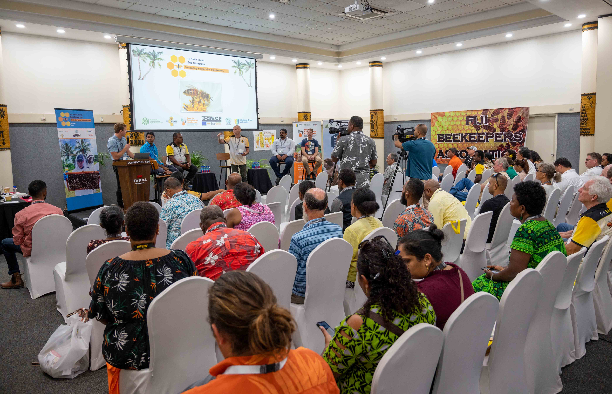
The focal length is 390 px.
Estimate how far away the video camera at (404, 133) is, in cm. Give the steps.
Edges: (394, 134), (414, 134)
True size ≈ 32.2 cm
Size in the image = 414 − 394 = 20 px
Depth = focal length × true size ÷ size in the image = 390 × 32.2 ÷ 20 = 627.9 cm
